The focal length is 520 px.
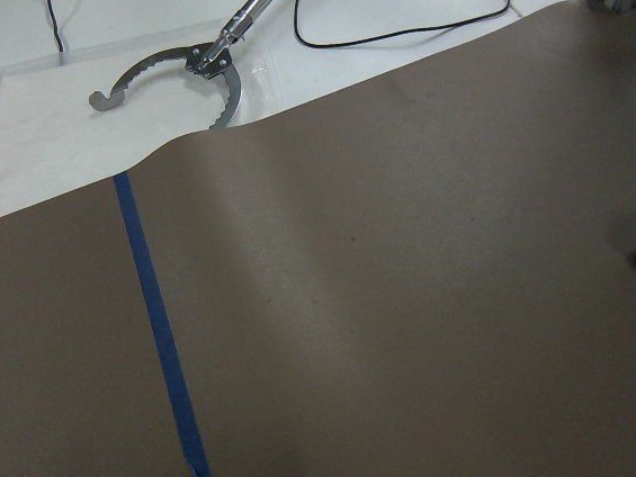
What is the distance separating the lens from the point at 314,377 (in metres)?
0.270

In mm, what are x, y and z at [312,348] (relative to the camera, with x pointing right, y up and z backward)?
(-3, -58, -278)

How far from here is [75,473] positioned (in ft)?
0.847

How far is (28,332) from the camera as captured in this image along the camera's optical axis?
30.0 centimetres

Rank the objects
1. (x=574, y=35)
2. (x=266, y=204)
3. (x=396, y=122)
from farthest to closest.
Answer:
(x=574, y=35) > (x=396, y=122) > (x=266, y=204)

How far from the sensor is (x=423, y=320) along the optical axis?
279 millimetres

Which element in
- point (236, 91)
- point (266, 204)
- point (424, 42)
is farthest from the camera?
point (424, 42)

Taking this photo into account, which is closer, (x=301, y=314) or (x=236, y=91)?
(x=301, y=314)

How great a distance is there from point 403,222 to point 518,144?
0.093m

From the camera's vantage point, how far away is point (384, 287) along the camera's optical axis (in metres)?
0.291

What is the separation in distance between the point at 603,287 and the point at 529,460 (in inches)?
4.00

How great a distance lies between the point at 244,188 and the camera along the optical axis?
337 millimetres

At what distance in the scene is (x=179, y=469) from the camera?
254 millimetres

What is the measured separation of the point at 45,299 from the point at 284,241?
0.146 meters

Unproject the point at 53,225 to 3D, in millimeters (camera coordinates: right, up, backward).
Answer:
(-170, 8, -338)

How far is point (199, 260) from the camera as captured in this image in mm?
313

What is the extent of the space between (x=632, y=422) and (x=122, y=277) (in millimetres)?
280

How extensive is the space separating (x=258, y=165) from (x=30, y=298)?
16.0cm

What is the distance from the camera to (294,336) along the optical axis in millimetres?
282

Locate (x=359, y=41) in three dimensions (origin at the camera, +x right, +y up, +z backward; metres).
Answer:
(0.044, 0.209, -0.556)

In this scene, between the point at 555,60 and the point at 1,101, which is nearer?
the point at 555,60

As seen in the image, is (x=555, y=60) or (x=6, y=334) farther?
(x=555, y=60)

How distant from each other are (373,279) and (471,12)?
40.0cm
